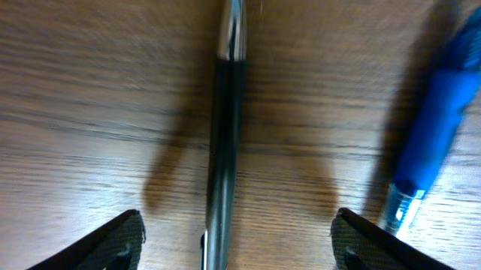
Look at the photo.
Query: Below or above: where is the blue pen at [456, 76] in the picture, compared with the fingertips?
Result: above
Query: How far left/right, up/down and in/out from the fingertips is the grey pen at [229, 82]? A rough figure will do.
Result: left by 0 centimetres, then up by 5 centimetres, then forward by 0 centimetres
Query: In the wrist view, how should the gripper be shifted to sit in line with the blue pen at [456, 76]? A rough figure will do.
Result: right by 6 centimetres, then up by 6 centimetres
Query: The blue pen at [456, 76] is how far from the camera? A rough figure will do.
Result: 7 centimetres
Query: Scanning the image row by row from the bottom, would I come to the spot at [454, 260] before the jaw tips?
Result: yes
